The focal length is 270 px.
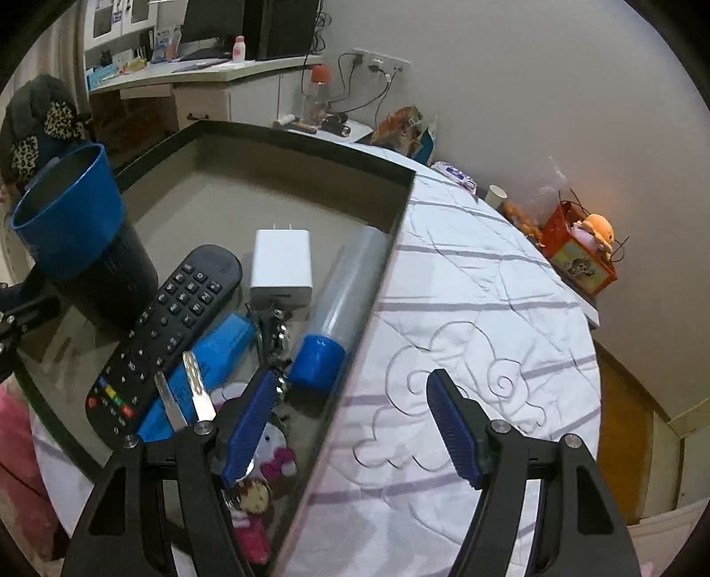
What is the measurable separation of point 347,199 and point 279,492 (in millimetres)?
227

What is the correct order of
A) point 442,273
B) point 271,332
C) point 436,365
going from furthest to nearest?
point 442,273 > point 436,365 > point 271,332

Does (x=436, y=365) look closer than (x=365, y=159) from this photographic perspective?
Yes

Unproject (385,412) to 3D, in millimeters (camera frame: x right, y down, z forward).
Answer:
(22, 65, 155)

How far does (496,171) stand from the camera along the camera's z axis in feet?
2.828

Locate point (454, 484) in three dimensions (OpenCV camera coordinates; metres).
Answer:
(0.065, 0.112, 0.134)

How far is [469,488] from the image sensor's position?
13.3 centimetres

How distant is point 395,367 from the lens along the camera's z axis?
17.3 centimetres

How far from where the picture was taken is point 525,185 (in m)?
0.830

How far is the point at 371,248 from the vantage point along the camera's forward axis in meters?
0.189

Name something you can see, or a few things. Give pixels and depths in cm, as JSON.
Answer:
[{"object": "white charger", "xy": [282, 262], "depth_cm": 16.7}, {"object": "blue cap", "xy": [319, 362], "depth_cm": 14.0}, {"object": "white quilt", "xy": [479, 311], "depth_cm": 21.0}]

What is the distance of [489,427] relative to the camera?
2.80 inches

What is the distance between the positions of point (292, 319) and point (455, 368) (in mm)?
116

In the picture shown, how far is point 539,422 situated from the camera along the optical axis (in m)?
0.164

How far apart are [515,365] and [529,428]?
5.4 centimetres

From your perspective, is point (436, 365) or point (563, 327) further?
point (563, 327)

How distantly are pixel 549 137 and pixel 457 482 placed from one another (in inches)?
42.43

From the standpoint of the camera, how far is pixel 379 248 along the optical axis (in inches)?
7.54
